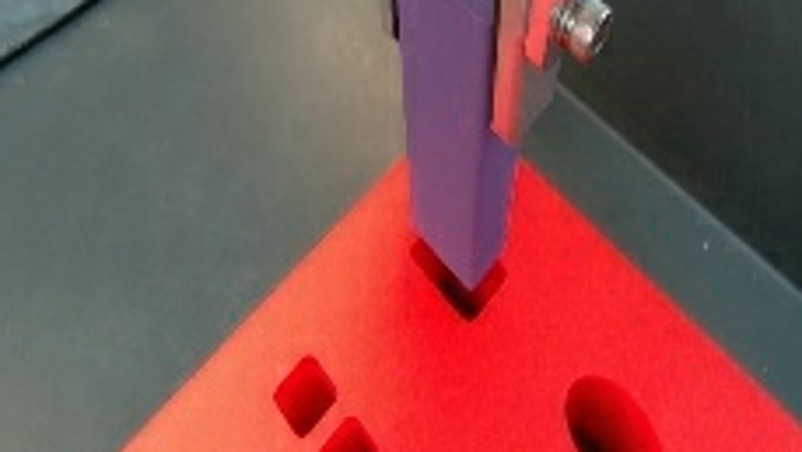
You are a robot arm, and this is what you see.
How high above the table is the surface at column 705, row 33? The surface at column 705, row 33 is 65 millimetres above the table.
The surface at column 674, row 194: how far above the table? Measured up from the table, the surface at column 674, row 194 is at 0 millimetres.
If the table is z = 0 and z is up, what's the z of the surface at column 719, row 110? Relative to the table, the height of the surface at column 719, row 110 is 42 millimetres.
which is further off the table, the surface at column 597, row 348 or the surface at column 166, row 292 Of the surface at column 597, row 348 and the surface at column 166, row 292, the surface at column 597, row 348 is higher.
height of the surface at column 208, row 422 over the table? Measured up from the table, the surface at column 208, row 422 is at 49 millimetres.
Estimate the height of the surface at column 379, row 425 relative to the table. The surface at column 379, row 425 is 49 millimetres above the table.
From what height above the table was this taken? The lens's height over the table is 248 millimetres.
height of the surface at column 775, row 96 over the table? Relative to the table, the height of the surface at column 775, row 96 is 61 millimetres.
